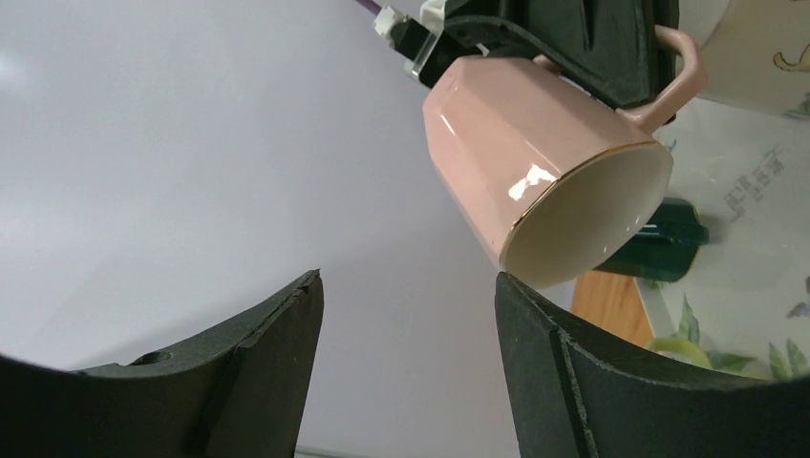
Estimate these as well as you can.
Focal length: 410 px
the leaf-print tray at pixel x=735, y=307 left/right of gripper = right
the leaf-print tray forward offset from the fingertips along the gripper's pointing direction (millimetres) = 76
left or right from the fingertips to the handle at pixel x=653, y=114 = right
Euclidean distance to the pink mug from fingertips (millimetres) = 69
